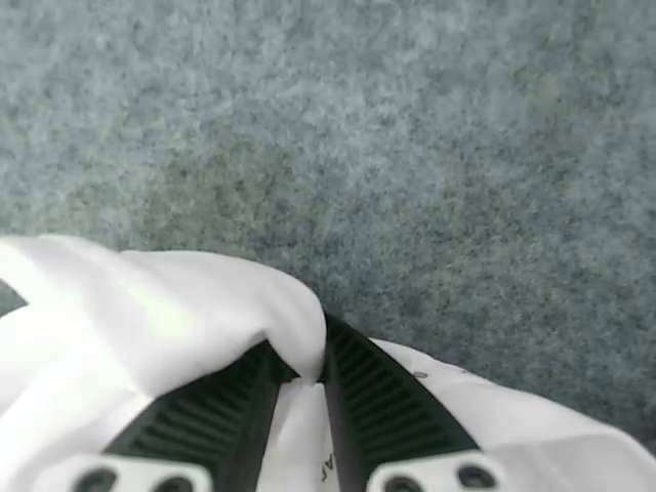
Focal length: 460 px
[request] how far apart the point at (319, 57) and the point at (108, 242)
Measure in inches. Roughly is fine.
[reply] My estimate is 3 in.
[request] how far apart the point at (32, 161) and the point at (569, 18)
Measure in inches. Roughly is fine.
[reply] My estimate is 6 in.
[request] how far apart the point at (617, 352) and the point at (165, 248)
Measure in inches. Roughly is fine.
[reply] My estimate is 5 in.
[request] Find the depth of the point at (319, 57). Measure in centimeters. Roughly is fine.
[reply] Its depth is about 12 cm.
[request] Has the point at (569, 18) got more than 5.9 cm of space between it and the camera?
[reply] yes
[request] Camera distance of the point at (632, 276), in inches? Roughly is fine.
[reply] Approximately 5 in.
